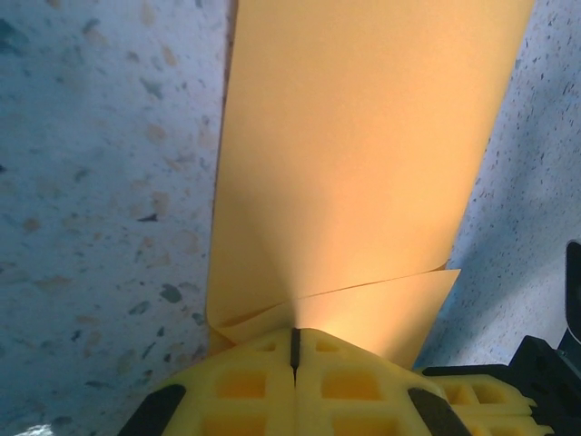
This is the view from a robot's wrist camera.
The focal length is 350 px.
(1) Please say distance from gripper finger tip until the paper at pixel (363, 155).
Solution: The paper at pixel (363, 155) lies roughly 0.053 metres from the fingertips.
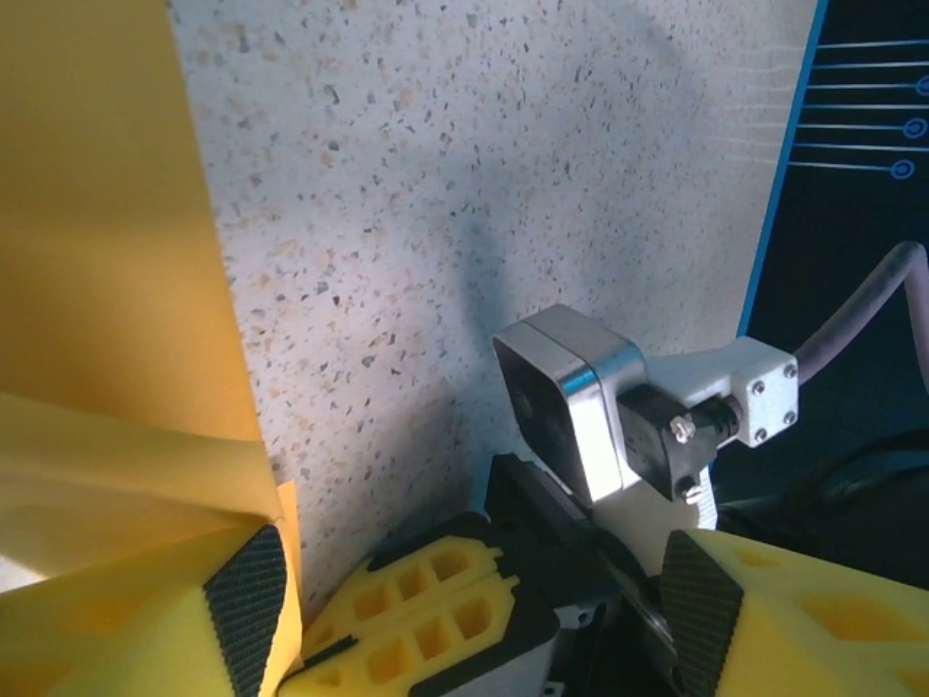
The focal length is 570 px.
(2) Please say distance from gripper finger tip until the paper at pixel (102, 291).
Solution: The paper at pixel (102, 291) lies roughly 0.074 metres from the fingertips.
